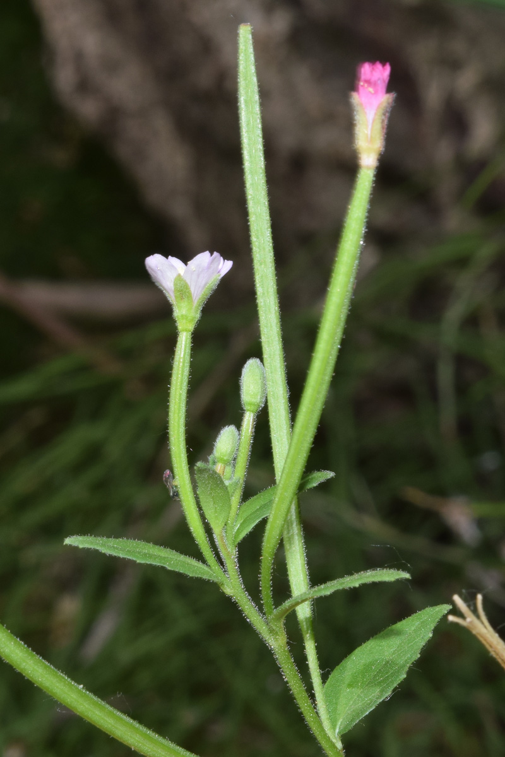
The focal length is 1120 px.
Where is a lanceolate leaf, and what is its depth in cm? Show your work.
Pixel: (144, 554)
Edges: (69, 536), (214, 575)
Size in pixels = √((214 − 69)² + (575 − 536)²) = 150 px
True size ≈ 1.2 cm
Depth = focal length × true size / size in pixels = 1120 × 1.2 / 150 = 9.0 cm
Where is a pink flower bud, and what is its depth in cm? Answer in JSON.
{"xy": [371, 111], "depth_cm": 8.1}
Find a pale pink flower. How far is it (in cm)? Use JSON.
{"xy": [189, 272], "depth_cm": 9.6}
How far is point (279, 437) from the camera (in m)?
0.09
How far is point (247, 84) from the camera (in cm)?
8.9
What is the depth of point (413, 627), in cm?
9.4
